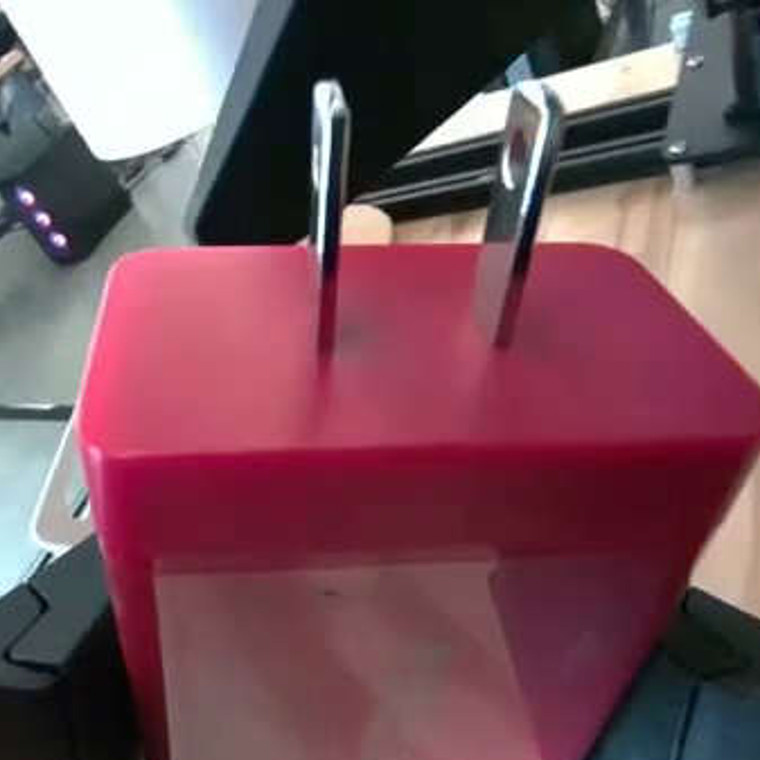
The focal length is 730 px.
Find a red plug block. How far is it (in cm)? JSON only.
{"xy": [418, 429], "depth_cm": 4.5}
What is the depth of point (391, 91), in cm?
9.9
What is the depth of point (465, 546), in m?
0.050
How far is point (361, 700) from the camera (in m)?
0.060
